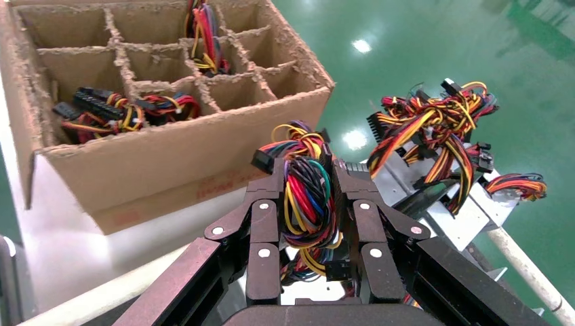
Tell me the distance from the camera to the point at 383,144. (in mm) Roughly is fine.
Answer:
350 millimeters
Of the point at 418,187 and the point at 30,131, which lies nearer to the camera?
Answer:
The point at 30,131
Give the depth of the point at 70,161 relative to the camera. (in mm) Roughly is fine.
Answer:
313 millimeters
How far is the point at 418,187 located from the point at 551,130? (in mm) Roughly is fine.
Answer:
3049 millimeters
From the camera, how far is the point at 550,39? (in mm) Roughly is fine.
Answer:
3580 millimeters
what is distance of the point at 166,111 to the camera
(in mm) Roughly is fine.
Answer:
368 millimeters
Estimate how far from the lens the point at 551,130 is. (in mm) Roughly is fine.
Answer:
2546 millimeters
